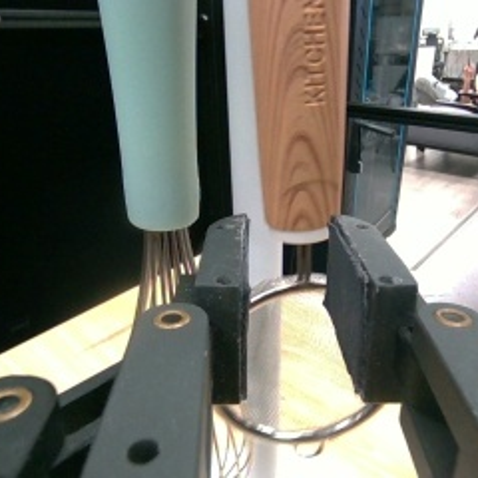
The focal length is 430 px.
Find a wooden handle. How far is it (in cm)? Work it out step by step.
Position in the image: (301, 110)
Endpoints: (257, 115), (345, 115)
Size in the image = 345 - 257 = 88 px
Real size ~ 2.3 cm
Depth = focal length * real size / size in the image = 430 * 2.3 / 88 = 11.2 cm
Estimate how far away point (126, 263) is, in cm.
139.6
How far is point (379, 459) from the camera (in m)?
0.378
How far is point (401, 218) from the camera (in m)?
2.483
